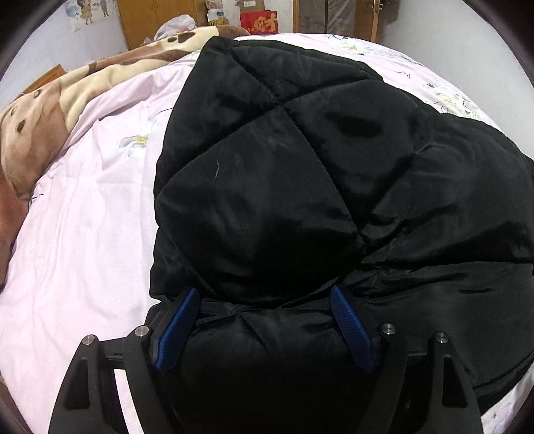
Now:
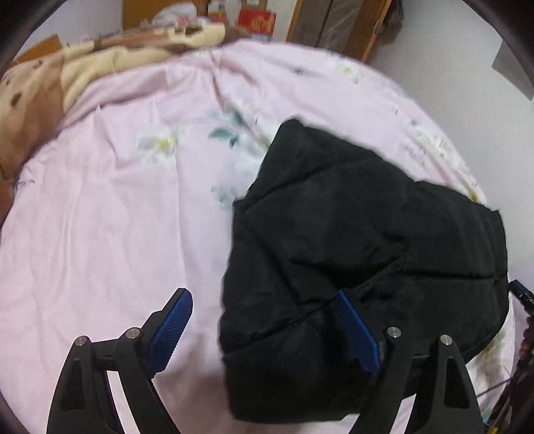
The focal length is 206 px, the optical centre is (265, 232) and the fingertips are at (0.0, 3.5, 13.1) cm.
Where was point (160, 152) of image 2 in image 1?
[136, 146]
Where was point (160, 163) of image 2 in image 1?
[134, 155]
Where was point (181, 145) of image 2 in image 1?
[151, 134]
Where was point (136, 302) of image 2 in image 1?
[98, 291]
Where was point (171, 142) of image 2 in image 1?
[149, 135]
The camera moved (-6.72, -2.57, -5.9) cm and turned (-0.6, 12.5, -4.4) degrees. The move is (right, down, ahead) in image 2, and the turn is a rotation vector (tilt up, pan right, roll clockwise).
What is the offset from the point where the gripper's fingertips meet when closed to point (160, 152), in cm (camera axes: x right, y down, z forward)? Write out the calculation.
Same point in image 1: (136, 146)
Lens distortion: too large to triangulate
Depth by eye ≈ 23.7 cm
Right of the camera ≈ -14.2 cm
Down from the camera ≈ -10.9 cm
Offset = (right, down, depth) − fingertips = (-14.2, -10.9, 23.7) − (0.0, 3.5, 13.1) = (-14.2, -14.4, 10.6) cm
If I closed now, would that point be between the fingertips? no
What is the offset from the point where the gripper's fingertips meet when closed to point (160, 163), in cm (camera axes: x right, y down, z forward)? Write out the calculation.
Same point in image 1: (134, 155)
Lens distortion: too large to triangulate
Depth by eye ≈ 23.0 cm
Right of the camera ≈ -13.5 cm
Down from the camera ≈ -9.0 cm
Offset = (right, down, depth) − fingertips = (-13.5, -9.0, 23.0) − (0.0, 3.5, 13.1) = (-13.5, -12.5, 9.9) cm
If I closed now, would that point be between the fingertips? no
